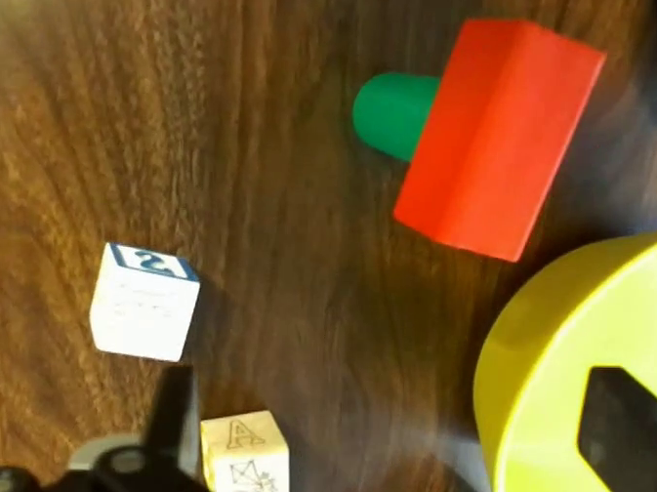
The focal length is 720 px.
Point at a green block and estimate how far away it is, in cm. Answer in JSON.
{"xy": [393, 115], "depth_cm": 24.2}
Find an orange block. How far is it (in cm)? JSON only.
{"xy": [501, 142], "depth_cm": 19.1}
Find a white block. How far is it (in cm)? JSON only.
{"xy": [143, 304], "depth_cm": 24.4}
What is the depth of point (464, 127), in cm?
19.6
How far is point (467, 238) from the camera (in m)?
0.20
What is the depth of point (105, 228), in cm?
26.2
